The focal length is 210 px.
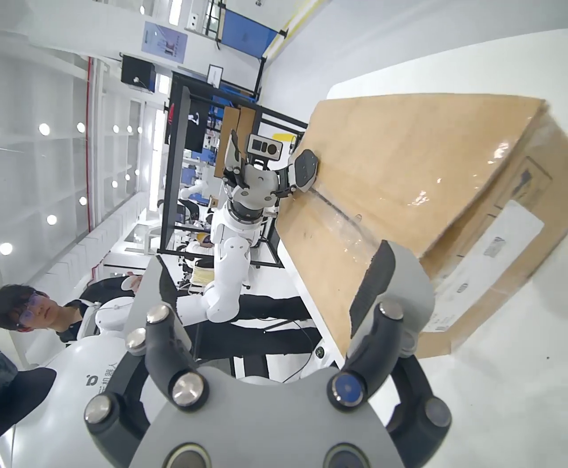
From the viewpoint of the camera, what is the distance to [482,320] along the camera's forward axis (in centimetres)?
22.8

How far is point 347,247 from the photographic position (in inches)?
9.41

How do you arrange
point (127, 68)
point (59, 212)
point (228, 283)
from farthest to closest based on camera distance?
point (59, 212) → point (127, 68) → point (228, 283)

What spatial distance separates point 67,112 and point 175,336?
5.310m

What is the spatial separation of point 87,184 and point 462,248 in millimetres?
5606

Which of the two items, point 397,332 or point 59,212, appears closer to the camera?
point 397,332

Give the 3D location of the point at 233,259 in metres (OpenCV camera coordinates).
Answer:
(-0.102, 0.065, 0.479)

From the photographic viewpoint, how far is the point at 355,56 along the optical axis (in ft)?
4.939

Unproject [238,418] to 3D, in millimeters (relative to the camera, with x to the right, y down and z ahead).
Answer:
(-10, 45, 51)

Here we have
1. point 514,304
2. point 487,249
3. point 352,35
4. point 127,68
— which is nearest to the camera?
point 487,249

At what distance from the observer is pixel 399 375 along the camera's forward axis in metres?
0.074

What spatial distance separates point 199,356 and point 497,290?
39.65 inches

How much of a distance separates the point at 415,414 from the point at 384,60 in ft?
5.565

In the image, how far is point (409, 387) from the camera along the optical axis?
0.226 feet

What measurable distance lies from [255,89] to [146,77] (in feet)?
5.529

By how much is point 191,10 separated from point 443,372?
4.927m

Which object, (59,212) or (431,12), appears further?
(59,212)

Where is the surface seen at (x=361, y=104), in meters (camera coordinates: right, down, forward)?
(0.096, -0.148, 0.246)

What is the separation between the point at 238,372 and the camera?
1.224 m

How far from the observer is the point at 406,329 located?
7.7cm

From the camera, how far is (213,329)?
36.46 inches

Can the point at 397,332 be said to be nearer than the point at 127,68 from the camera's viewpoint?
Yes

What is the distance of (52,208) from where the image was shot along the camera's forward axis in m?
3.428
